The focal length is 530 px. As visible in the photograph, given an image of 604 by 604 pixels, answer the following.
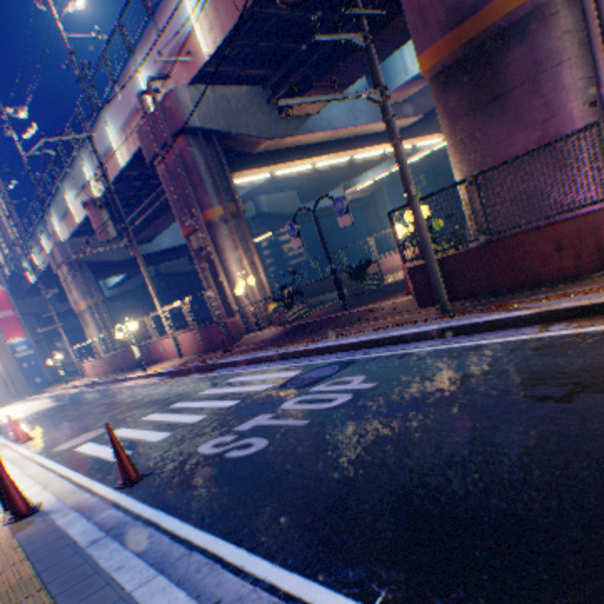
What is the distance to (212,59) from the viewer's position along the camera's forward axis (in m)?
19.9

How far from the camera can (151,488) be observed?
6373 mm

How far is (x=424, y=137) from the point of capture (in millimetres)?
30131

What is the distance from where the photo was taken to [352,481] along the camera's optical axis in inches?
173

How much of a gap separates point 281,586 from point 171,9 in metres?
21.4

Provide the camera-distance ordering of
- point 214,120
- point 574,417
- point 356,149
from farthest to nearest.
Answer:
point 356,149
point 214,120
point 574,417

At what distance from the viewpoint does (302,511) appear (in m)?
4.15

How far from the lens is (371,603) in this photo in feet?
8.71

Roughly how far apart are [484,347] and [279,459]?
3530 millimetres

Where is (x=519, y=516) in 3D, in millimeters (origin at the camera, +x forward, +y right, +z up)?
(2975, 1320, -1300)

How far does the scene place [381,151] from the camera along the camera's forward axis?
96.4ft

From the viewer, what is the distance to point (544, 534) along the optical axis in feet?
8.89

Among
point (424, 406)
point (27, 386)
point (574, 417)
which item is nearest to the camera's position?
point (574, 417)

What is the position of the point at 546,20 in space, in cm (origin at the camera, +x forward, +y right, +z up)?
(1016, 437, 484)

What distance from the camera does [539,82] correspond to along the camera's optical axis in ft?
34.3

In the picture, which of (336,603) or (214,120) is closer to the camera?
(336,603)

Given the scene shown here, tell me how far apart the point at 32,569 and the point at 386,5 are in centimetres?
1801

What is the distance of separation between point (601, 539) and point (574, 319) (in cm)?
524

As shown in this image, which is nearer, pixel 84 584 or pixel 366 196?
pixel 84 584

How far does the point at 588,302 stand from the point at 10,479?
25.1ft

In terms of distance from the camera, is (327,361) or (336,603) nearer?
(336,603)

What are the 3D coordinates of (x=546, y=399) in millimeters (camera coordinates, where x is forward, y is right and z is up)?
(4689, 2256, -913)

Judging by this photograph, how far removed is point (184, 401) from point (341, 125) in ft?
54.0
